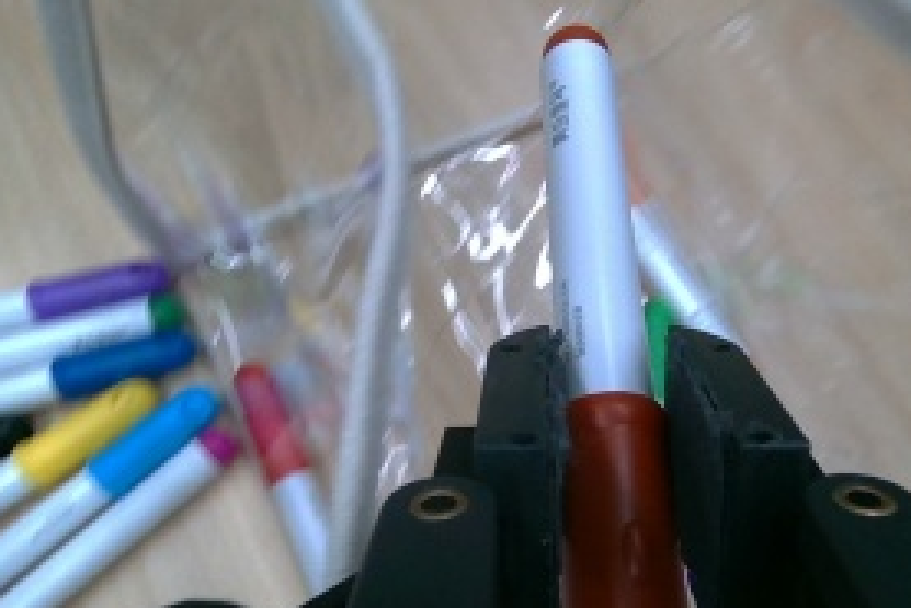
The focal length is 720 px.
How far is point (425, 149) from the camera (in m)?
0.32
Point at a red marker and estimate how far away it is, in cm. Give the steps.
Position in the image: (277, 442)
Edges: (251, 366), (325, 570)
Size in the image = √((325 − 251)² + (570 − 366)²) = 217 px
True size ≈ 7.8 cm
Distance = focal length × true size ÷ size in the image = 720 × 7.8 ÷ 217 = 25.9 cm
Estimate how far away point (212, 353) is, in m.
0.28
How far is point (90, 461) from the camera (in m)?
0.25
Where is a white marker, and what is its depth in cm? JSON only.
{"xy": [47, 458], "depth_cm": 24.3}
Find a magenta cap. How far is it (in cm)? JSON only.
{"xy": [73, 294], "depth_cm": 26.2}
